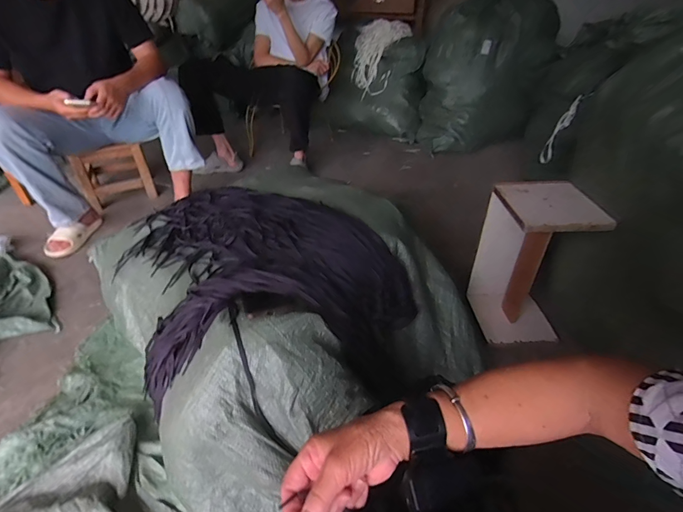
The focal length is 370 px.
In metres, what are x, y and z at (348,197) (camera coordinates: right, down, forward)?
(0.020, -0.164, 1.032)

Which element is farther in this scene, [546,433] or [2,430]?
[2,430]

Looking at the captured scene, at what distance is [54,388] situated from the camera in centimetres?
97.1

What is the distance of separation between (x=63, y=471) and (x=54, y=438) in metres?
0.084

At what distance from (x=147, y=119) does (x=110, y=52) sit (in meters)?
0.279

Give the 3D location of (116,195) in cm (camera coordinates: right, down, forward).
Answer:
(-110.6, -29.7, 180.9)

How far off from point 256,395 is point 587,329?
92.0cm

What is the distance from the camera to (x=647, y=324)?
0.877 m

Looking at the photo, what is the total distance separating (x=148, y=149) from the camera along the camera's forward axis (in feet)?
6.303

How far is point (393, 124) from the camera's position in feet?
8.634

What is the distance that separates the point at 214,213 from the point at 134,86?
2.849ft

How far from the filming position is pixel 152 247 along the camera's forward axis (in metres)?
0.909

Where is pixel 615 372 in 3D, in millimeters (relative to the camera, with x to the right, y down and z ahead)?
(240, 102, 324)

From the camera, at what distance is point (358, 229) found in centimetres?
86.6

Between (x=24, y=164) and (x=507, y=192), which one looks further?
(x=24, y=164)

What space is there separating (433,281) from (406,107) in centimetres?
198.6

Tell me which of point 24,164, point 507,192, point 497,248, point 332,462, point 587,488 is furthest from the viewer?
point 24,164

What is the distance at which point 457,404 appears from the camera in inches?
13.94

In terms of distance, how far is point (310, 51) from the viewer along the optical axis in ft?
7.112

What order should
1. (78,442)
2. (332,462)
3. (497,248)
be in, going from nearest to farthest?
1. (332,462)
2. (78,442)
3. (497,248)

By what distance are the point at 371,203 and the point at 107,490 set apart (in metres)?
0.875

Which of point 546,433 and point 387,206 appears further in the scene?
point 387,206

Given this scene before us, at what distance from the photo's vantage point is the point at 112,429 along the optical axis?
823 mm
